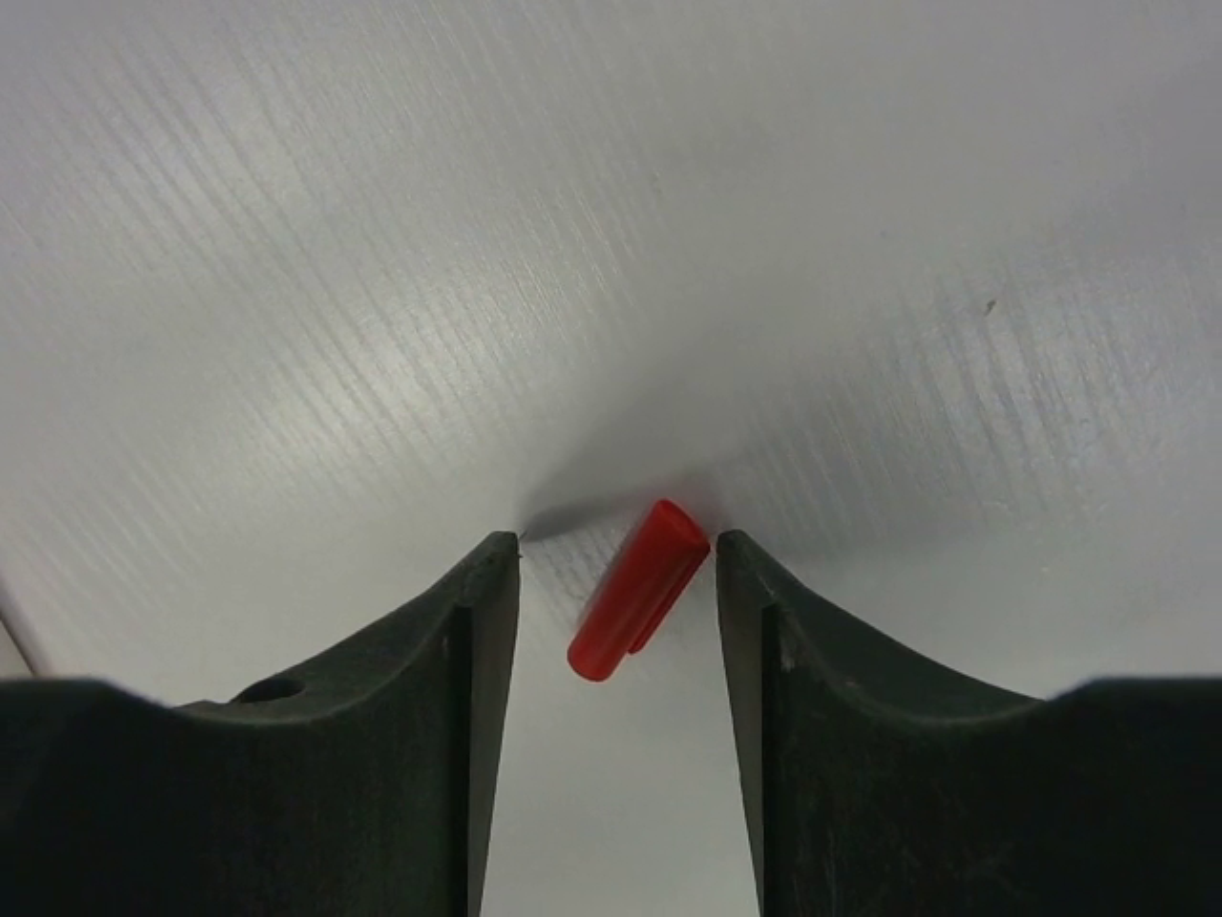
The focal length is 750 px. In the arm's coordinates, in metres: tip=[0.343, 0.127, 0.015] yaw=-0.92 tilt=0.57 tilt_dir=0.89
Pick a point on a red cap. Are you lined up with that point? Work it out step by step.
Red cap: pixel (663, 553)
Going straight down, the gripper lands at: (617, 548)
Gap right in the picture ≈ 0.010 m
Gap up in the picture ≈ 0.001 m
Picture right, in the arm's axes = (cos(yaw), sin(yaw)) = (cos(-0.92), sin(-0.92)) = (0.606, -0.796)
Picture up, in the arm's axes = (-sin(yaw), cos(yaw)) = (0.796, 0.606)
Move = gap right × picture right + gap up × picture up = 0.010 × (0.606, -0.796) + 0.001 × (0.796, 0.606) = (0.007, -0.007) m
New position = tip + move = (0.343, 0.127) + (0.007, -0.007) = (0.350, 0.120) m
Distance to move = √(0.007² + (-0.007)²) = 0.010 m
Lined up (within 0.02 m)? 0.010 < 0.02, so yes
